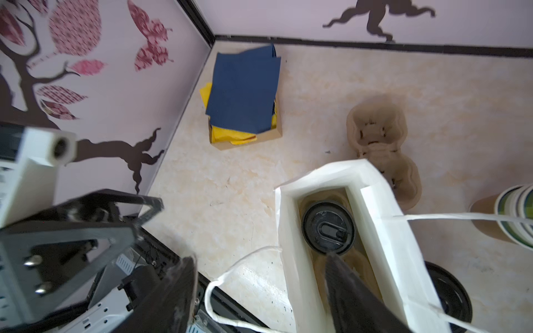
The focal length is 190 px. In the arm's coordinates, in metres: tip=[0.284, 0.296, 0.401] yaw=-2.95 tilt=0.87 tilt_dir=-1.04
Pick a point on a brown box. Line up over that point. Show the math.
Brown box: pixel (271, 134)
Where the gripper would land: (312, 237)
Gap right in the image ≈ -0.094 m
Gap up in the image ≈ 0.240 m
Image right, in the arm's axes = (cos(yaw), sin(yaw)) = (cos(-2.95), sin(-2.95)) = (-0.982, -0.190)
Image up, in the arm's axes = (-sin(yaw), cos(yaw)) = (0.190, -0.982)
Move = gap right × image right + gap up × image up = -0.094 × (-0.982, -0.190) + 0.240 × (0.190, -0.982) = (0.138, -0.218) m
Target = tip + move = (0.284, 0.296) + (0.138, -0.218) = (0.422, 0.078) m
Length of the move = √(0.138² + (-0.218)²) = 0.258 m
Lined up already (within 0.02 m)? 0.258 ≥ 0.02, so no
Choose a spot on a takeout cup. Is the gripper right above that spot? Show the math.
Takeout cup: pixel (328, 230)
Where the gripper would land: (312, 237)
Gap right in the image ≈ 0.028 m
Gap up in the image ≈ 0.010 m
Image right, in the arm's axes = (cos(yaw), sin(yaw)) = (cos(-2.95), sin(-2.95)) = (-0.982, -0.190)
Image up, in the arm's axes = (-sin(yaw), cos(yaw)) = (0.190, -0.982)
Move = gap right × image right + gap up × image up = 0.028 × (-0.982, -0.190) + 0.010 × (0.190, -0.982) = (-0.026, -0.015) m
Target = tip + move = (0.284, 0.296) + (-0.026, -0.015) = (0.258, 0.281) m
Length of the move = √((-0.026)² + (-0.015)²) = 0.030 m
Lined up (within 0.02 m)? 0.030 ≥ 0.02, so no
